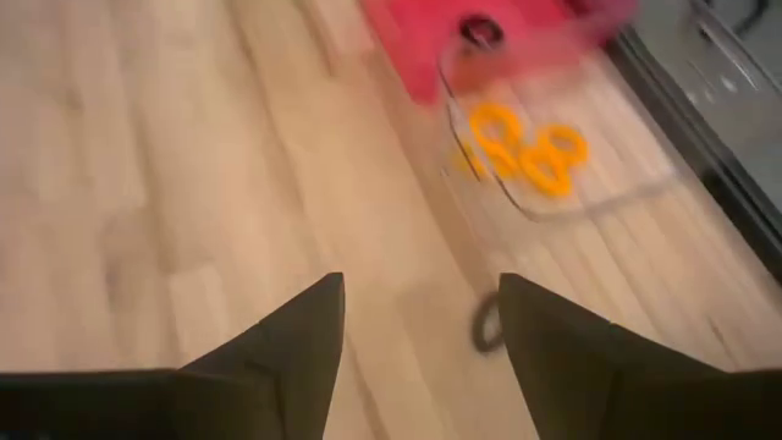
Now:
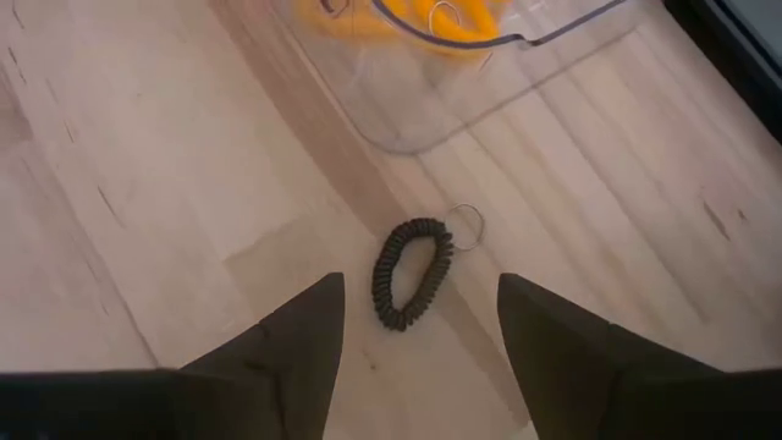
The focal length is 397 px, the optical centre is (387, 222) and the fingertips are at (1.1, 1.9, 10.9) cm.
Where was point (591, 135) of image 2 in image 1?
[628, 255]
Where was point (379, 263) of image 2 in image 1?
[476, 312]
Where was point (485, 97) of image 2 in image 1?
[558, 224]
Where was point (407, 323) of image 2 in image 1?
[490, 350]
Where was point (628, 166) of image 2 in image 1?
[653, 281]
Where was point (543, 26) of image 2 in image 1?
[606, 186]
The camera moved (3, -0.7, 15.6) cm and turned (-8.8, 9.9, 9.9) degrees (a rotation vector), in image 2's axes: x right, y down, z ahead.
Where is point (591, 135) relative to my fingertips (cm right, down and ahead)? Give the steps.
In image 1: (628, 255)
Lens distortion: small
With the camera's turn undone = (628, 255) rotated by (8.8, -9.9, -9.9) degrees = (540, 161)
Shift in x = 540 - 591 = -51 px
Pixels from centre = 540 - 387 = 153 px
Depth = (focal length * move right - pixels from centre * move ahead) / shift = (397 * 3 - 153 * 15.6) / (-51) = (1191 - 2386.8) / (-51) = -1195.8 / (-51) = 23.4 cm
Right of the camera ≈ 12.1 cm
Down from the camera ≈ -5.3 cm
From the fingertips = (right, down, depth) - fingertips = (12.1, -5.3, 23.4) - (1.1, 1.9, 10.9) = (11.0, -7.2, 12.5) cm
Would closing now pinch that exact spot? no
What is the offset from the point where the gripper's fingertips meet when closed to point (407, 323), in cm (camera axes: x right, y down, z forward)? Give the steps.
In image 1: (490, 350)
Lens distortion: small
With the camera's turn undone = (490, 350) rotated by (8.8, -9.9, -9.9) degrees = (431, 270)
Shift in y = 270 - 323 = -53 px
Pixels from centre = 270 - 222 = 48 px
Depth = (focal length * move down - pixels from centre * move ahead) / shift = (397 * (-0.7) - 48 * 15.6) / (-53) = (-277.9 - 748.8) / (-53) = -1026.7 / (-53) = 19.4 cm
Right of the camera = (x - centre x) * depth / focal length = (407 - 387) * 19.4 / 397 = 1.0 cm
Down from the camera = (y - centre y) * depth / focal length = (323 - 222) * 19.4 / 397 = 4.9 cm
From the fingertips = (right, down, depth) - fingertips = (1.0, 4.9, 19.4) - (1.1, 1.9, 10.9) = (-0.1, 3.0, 8.5) cm
Would closing now pinch that exact spot? no
